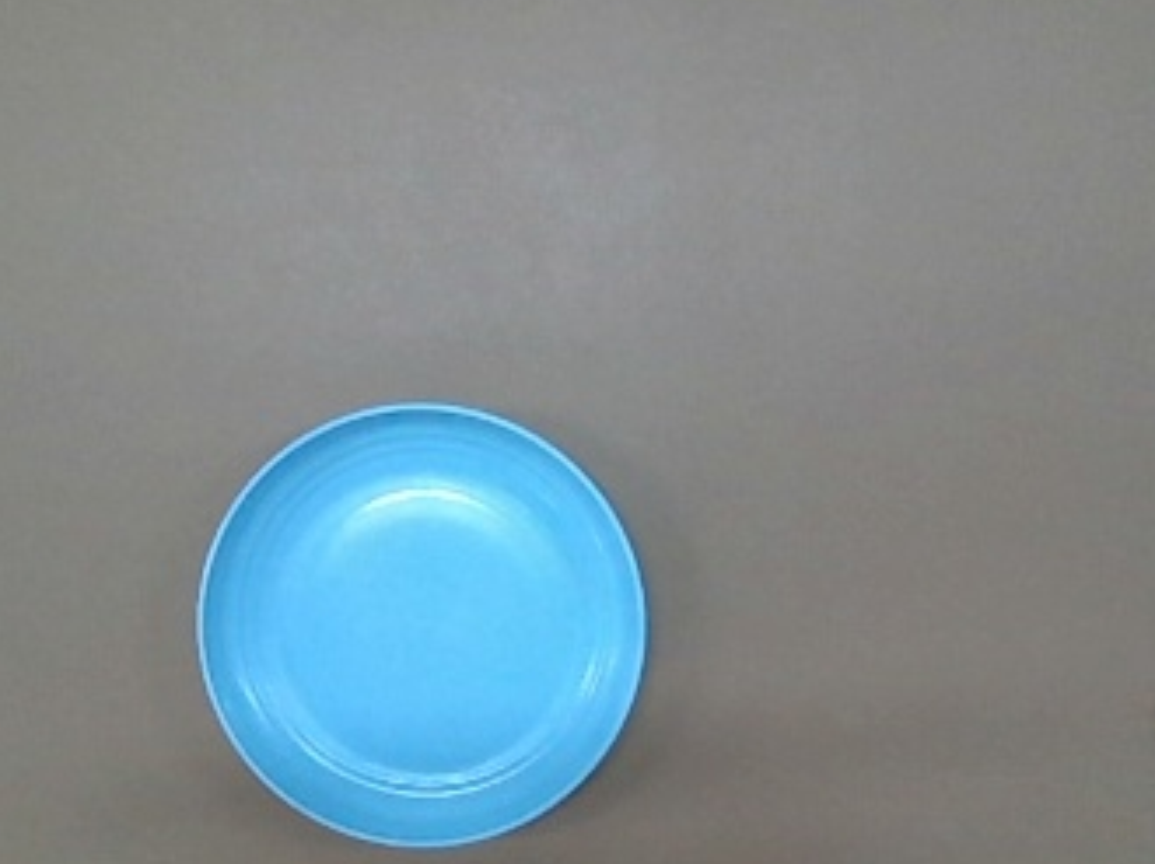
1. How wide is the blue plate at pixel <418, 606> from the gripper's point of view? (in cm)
19.5 centimetres.
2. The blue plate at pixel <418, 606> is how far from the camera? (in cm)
61.6 centimetres.
